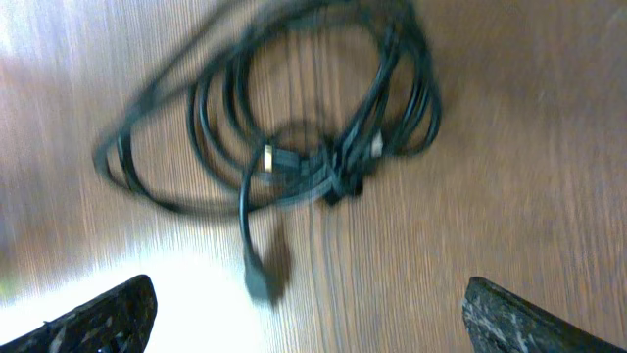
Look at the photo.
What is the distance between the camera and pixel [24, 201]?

25.6 cm

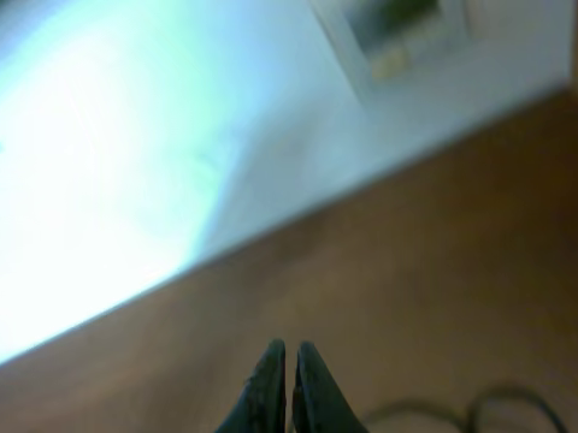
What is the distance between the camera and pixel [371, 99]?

44.3 cm

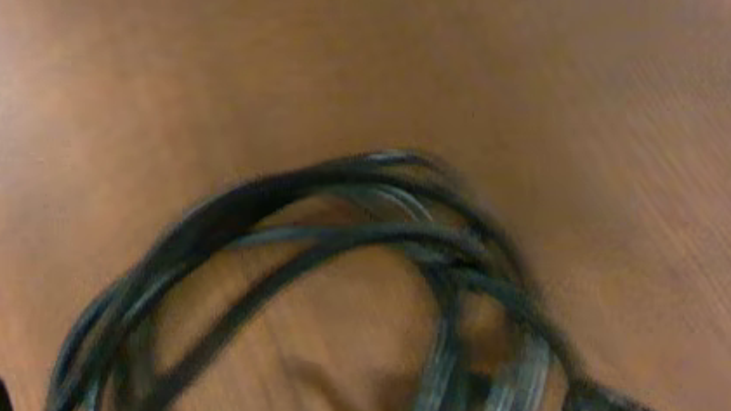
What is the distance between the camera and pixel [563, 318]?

23.2 cm

